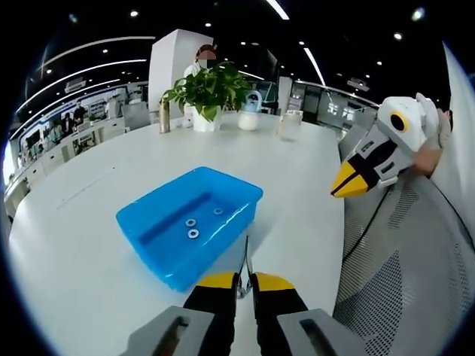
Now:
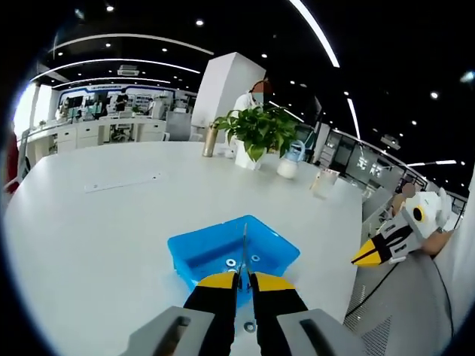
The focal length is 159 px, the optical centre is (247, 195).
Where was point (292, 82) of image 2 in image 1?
[243, 43]
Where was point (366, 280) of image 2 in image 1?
[358, 216]
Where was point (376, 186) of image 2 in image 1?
[350, 127]
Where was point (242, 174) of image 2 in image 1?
[202, 138]
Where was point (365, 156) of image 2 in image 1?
[334, 101]
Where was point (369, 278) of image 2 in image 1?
[361, 213]
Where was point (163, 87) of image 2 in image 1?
[114, 86]
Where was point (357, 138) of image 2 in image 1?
[323, 85]
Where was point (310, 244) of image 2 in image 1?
[283, 185]
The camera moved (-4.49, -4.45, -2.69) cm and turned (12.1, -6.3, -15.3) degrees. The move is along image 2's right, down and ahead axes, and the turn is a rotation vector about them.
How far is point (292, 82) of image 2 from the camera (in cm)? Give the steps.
In image 1: (243, 43)
Lens distortion: too large to triangulate
Depth: about 321.9 cm
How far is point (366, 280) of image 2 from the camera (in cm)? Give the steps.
In image 1: (358, 216)
Lens distortion: too large to triangulate
Depth: about 23.8 cm
